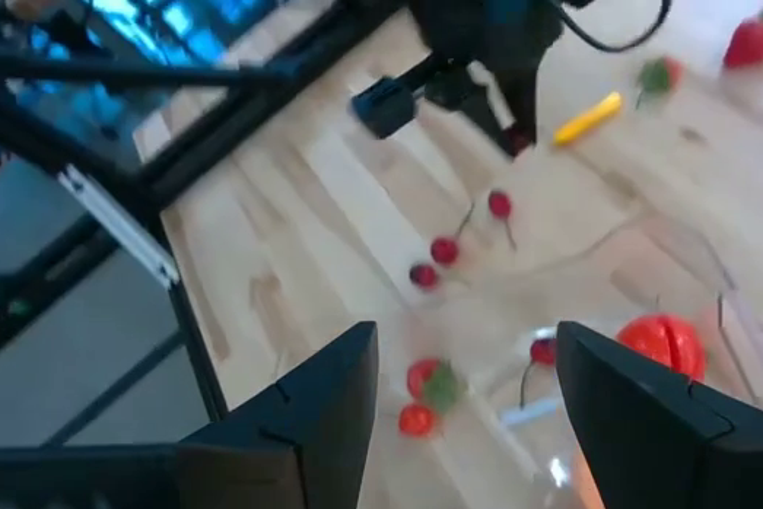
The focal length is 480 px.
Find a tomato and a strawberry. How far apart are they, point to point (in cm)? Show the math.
Tomato: at (417, 417), depth: about 33.2 cm
Strawberry: at (759, 35), depth: about 35.6 cm
Gap across the image: about 38.0 cm
Depth gap = 35.6 - 33.2 = 2.4 cm
Distance = sqrt(gap across the image^2 + depth gap^2) = sqrt(38.0^2 + 2.4^2) = 38.1 cm
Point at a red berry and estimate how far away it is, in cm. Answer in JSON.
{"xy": [444, 247], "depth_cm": 39.1}
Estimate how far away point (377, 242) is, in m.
0.44
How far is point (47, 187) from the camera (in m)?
2.36
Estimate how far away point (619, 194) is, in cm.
37.3
